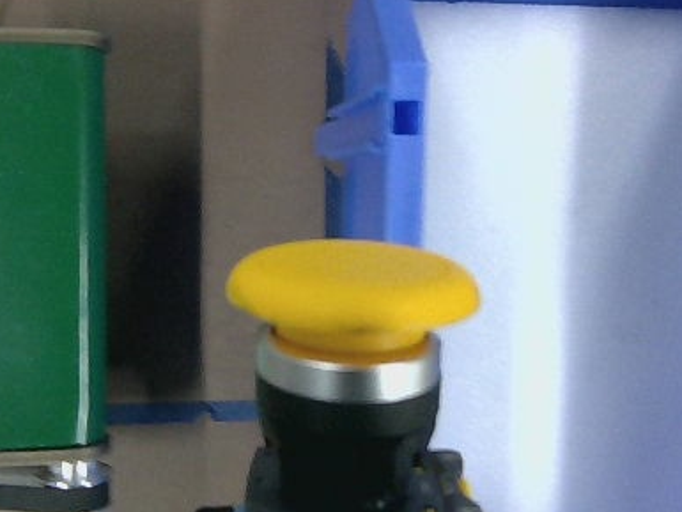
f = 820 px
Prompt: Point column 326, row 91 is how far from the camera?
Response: approx. 38.0 cm

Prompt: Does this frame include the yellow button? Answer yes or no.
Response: yes

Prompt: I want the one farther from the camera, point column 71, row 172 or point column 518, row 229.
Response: point column 518, row 229

